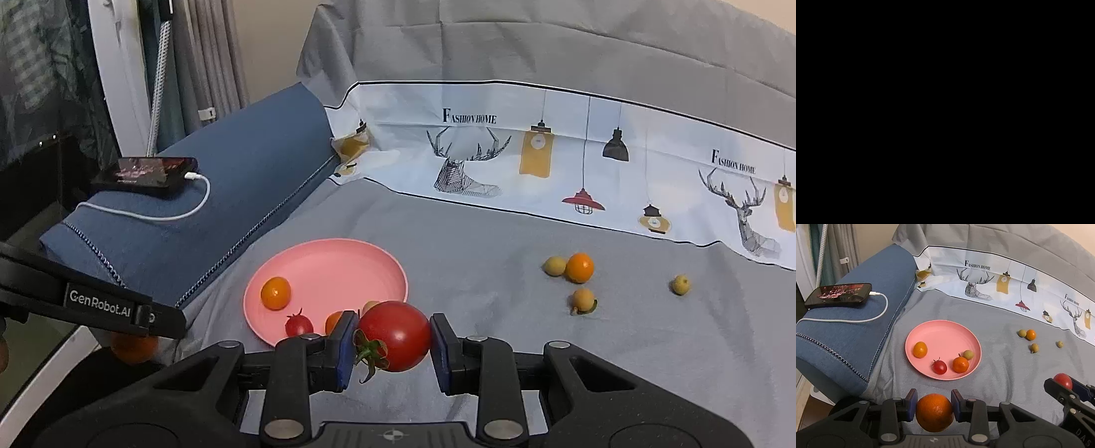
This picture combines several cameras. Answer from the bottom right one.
Q1. Hey, how wide's the cherry tomato seen at (939, 367)?
A1. The real width of the cherry tomato seen at (939, 367) is roughly 3.7 cm.

Q2. closer to camera: the phone seen at (840, 295) or the pale green fruit seen at (968, 354)?
A2. Between the pale green fruit seen at (968, 354) and the phone seen at (840, 295), the nearer to the camera turns out to be the phone.

Q3. How far would I have to move to get from the phone seen at (840, 295) to the pale green fruit seen at (968, 354) in a straight line?
A3. Going straight from the phone seen at (840, 295) to the pale green fruit seen at (968, 354) covers 33.3 cm.

Q4. What's the distance between the blue folded blanket seen at (862, 332) and the printed white cloth seen at (1011, 285)?
A4. The actual distance between the blue folded blanket seen at (862, 332) and the printed white cloth seen at (1011, 285) is close to 67.4 cm.

Q5. Check whether the width of the pink plate seen at (939, 332) is under 10 cm.
A5. no

